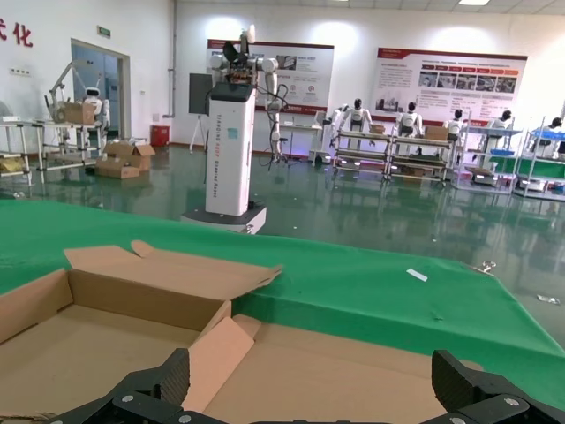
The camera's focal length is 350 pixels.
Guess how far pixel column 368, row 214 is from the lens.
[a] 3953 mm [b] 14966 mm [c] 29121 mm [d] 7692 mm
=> a
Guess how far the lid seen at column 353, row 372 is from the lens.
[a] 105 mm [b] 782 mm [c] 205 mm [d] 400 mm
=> d
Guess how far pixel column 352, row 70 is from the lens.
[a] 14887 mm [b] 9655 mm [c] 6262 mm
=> c
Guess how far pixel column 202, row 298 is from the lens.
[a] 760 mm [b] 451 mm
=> b
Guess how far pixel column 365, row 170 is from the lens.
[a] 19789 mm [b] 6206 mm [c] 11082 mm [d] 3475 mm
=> b
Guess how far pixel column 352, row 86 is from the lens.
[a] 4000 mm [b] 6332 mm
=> b
